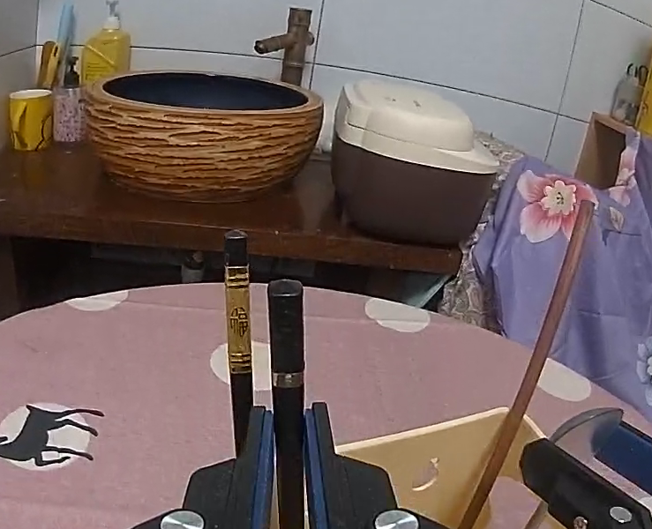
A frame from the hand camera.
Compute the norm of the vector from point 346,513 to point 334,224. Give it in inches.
27 in
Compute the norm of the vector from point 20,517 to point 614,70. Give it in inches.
55 in
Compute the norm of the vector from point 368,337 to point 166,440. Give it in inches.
9 in
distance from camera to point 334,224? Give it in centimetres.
77 cm
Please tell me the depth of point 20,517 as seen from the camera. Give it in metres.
0.27 m
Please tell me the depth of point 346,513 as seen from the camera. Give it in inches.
3 in
